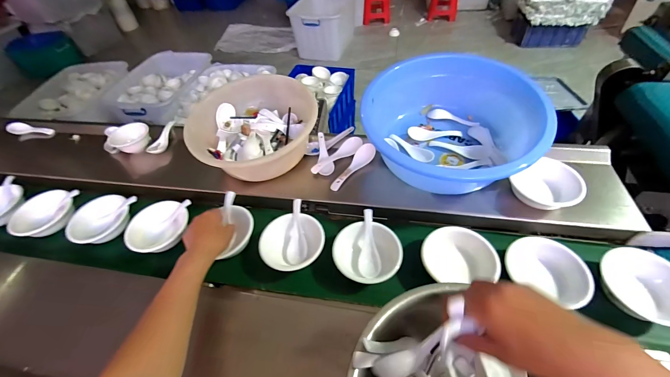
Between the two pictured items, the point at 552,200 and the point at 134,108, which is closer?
the point at 552,200

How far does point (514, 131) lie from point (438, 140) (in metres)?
0.140

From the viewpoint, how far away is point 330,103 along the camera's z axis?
1.593 metres

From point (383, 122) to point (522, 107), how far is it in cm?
25.9

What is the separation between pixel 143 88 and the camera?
203.3cm

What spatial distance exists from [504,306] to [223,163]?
0.503 meters

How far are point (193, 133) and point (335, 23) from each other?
233.0 centimetres

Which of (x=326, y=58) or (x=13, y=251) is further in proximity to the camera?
(x=326, y=58)

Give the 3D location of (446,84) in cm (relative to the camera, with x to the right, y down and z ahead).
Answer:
(23.6, -22.1, 61.3)

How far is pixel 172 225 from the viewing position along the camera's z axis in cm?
58.3

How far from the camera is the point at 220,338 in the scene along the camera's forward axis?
468mm

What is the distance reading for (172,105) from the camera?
1.855m

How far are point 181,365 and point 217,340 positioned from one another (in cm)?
13.4

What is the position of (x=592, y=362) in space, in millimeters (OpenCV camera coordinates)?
(188, 127, 213)

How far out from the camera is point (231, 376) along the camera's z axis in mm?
430

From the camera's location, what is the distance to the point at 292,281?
50.3 centimetres

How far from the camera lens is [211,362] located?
448 mm

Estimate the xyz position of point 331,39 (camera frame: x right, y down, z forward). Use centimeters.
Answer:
(-2.8, -132.7, 256.6)

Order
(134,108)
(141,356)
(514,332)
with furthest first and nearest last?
(134,108) → (141,356) → (514,332)

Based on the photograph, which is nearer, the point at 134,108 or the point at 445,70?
the point at 445,70

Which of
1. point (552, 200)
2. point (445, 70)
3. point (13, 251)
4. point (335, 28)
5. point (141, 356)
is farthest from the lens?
point (335, 28)

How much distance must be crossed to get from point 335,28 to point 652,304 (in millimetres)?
2651

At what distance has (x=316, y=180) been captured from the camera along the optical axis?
62.6cm
